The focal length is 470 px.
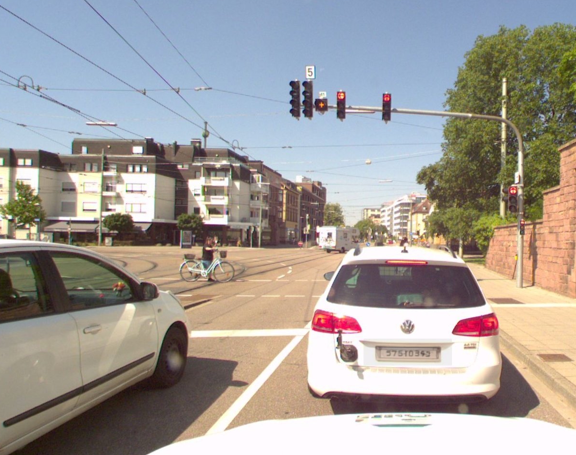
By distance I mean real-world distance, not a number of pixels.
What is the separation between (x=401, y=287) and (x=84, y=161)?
245 feet

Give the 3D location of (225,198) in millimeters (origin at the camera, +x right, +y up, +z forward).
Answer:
(-8349, 4173, 72882)

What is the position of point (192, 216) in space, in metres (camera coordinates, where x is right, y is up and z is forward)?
(-12.57, 1.43, 70.55)

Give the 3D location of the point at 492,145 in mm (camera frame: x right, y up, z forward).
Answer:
(10432, 4126, 22164)

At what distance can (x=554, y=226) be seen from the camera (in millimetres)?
11775

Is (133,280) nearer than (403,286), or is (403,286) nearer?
(403,286)

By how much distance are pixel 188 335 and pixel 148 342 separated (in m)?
0.87

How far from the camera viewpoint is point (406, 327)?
3319 mm

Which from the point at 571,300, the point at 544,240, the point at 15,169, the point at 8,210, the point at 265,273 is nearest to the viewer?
the point at 571,300

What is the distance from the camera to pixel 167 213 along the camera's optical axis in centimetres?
7478

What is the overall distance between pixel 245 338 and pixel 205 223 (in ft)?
220

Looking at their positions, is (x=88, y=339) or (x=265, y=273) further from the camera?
(x=265, y=273)

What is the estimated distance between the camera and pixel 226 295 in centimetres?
1312

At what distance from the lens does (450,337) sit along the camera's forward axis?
3.49m

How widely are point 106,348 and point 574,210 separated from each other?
35.4 feet

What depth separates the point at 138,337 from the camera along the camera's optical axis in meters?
4.56

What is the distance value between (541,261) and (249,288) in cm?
894

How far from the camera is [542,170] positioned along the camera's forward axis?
17.8m

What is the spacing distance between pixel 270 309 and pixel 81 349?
6.69m

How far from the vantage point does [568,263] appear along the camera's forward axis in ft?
35.0

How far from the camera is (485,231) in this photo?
67.2 feet

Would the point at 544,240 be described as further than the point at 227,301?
Yes

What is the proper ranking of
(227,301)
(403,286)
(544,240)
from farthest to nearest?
(544,240) > (227,301) > (403,286)
